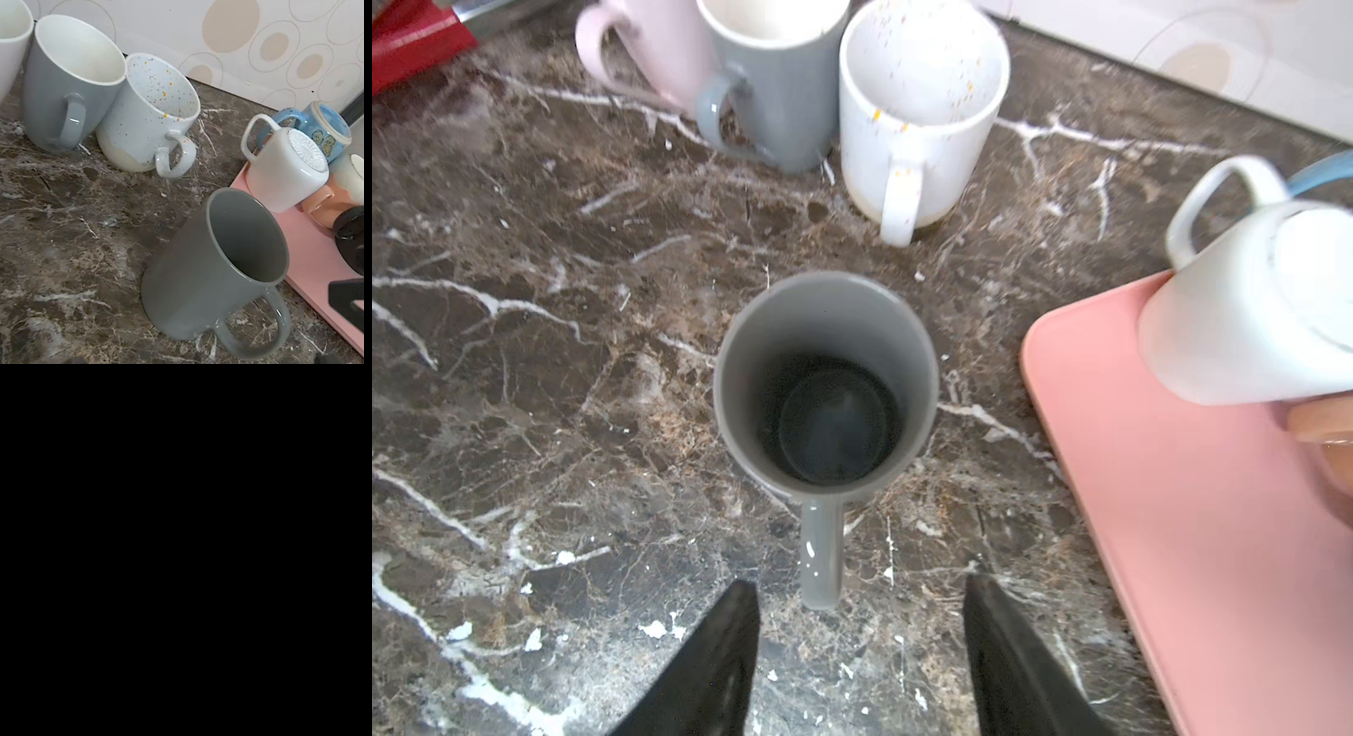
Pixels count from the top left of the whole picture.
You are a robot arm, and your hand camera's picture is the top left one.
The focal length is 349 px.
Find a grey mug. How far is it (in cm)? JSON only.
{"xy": [215, 266], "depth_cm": 24.4}
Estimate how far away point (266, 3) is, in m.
0.591
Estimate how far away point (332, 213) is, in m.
0.552
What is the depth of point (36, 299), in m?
0.264
